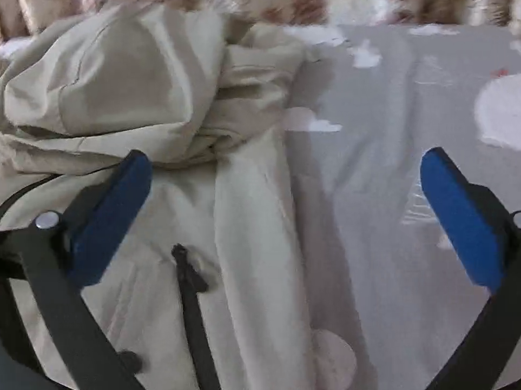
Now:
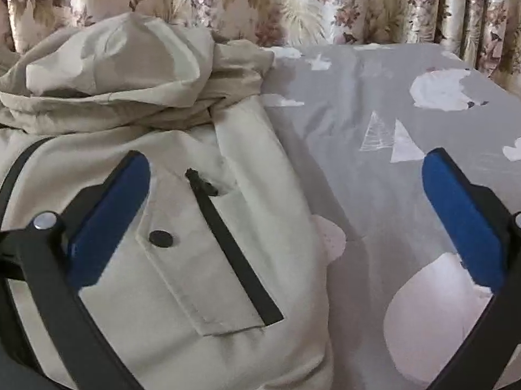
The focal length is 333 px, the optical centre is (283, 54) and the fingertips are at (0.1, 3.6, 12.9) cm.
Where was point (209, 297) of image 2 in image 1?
out of view
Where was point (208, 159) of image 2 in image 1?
[202, 230]
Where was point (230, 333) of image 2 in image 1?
out of view
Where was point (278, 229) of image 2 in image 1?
[268, 374]
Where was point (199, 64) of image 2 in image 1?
[194, 94]
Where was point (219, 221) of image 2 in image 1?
[203, 338]
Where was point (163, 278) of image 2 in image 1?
out of view
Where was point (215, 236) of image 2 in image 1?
[194, 364]
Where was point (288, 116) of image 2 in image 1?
[316, 153]
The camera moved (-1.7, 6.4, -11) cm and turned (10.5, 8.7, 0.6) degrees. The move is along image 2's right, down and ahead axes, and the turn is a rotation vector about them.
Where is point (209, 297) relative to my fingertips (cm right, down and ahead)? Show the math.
Match in image 1: out of view, so can't triangulate
Estimated depth ≈ 14.1 cm
Right of the camera ≈ -4.0 cm
Down from the camera ≈ 13.1 cm
Offset = (right, down, depth) - fingertips = (-4.0, 13.1, 14.1) - (0.1, 3.6, 12.9) = (-4.1, 9.5, 1.2) cm
Between the fingers? no
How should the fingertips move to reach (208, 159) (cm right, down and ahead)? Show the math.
Match in image 1: (202, 230)
Lens distortion: too large to triangulate
Estimated depth ≈ 26.9 cm
Right of the camera ≈ -6.4 cm
Down from the camera ≈ 9.0 cm
Offset = (right, down, depth) - fingertips = (-6.4, 9.0, 26.9) - (0.1, 3.6, 12.9) = (-6.5, 5.4, 14.0) cm
Between the fingers? no
